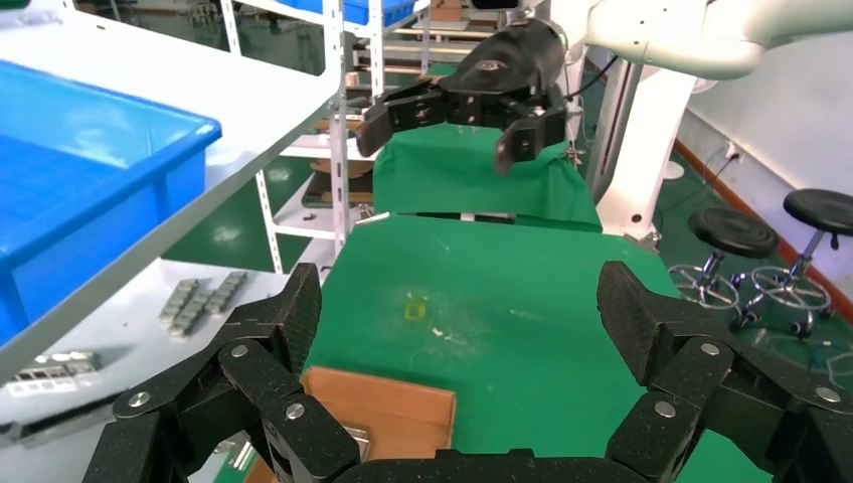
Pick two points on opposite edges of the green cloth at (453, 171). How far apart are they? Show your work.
Physical size: about 63.9 cm
Opposite edges: (375, 164), (584, 184)
Apparent size = sqrt((584 - 375)^2 + (184 - 164)^2) = 210 px
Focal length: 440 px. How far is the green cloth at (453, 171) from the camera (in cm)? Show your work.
Distance from the camera = focal length * physical size / apparent size = 440 * 63.9 / 210 = 133.9 cm
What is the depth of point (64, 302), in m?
0.26
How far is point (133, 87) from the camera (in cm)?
57.8
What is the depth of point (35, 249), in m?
0.23
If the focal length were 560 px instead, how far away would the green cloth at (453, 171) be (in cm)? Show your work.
Distance from the camera = focal length * physical size / apparent size = 560 * 63.9 / 210 = 170.4 cm
